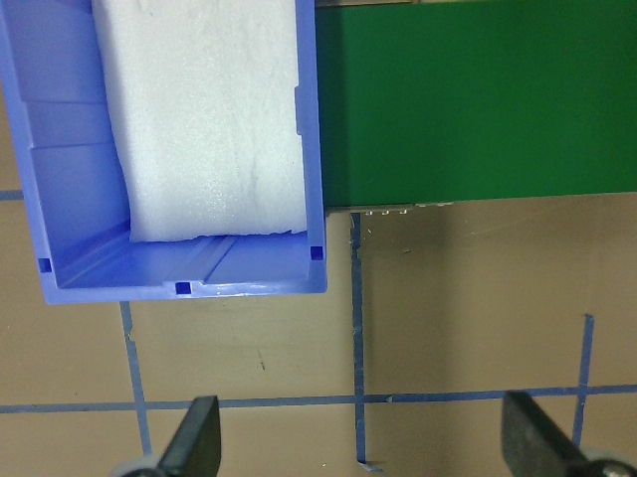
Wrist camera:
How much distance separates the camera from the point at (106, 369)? Maybe 49.8 cm.
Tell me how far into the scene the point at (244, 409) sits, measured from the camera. About 50.8 cm from the camera.
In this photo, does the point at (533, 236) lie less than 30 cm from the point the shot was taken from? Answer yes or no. no
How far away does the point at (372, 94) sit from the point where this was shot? The camera is 35.4 cm from the point at (372, 94).
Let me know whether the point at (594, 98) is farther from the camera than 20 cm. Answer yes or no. yes
